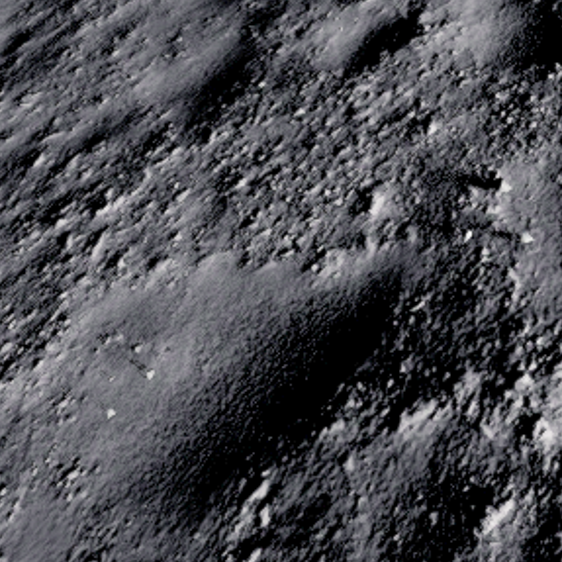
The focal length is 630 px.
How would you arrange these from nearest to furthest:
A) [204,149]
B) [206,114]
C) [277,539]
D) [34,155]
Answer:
1. [277,539]
2. [204,149]
3. [206,114]
4. [34,155]

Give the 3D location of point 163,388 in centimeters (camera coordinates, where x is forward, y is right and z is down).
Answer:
(281, -49, 44)

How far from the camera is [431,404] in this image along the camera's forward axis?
227cm

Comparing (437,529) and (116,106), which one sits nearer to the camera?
(437,529)

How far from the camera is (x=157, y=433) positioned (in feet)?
8.80

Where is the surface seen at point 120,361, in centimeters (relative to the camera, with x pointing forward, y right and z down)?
(301, -72, 34)

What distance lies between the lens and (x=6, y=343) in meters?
3.40

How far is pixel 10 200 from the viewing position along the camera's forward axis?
14.2ft

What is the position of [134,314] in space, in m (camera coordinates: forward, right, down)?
(3.17, -0.70, 0.14)

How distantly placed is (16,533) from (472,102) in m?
2.84

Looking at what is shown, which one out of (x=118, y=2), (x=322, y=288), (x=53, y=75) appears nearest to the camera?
(x=322, y=288)

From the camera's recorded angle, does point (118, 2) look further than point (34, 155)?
Yes

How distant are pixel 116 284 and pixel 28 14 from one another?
15.6 ft

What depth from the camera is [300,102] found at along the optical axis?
3.77 m

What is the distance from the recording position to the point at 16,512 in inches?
108

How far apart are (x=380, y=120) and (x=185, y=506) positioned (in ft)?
7.02

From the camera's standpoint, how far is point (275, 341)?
2.73 metres

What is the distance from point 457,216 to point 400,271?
14.8 inches

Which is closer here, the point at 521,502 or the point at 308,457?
the point at 521,502

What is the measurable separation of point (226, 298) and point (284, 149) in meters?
1.03

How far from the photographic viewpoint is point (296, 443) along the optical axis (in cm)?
240

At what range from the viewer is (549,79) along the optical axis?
307 cm

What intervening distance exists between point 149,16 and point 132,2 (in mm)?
528
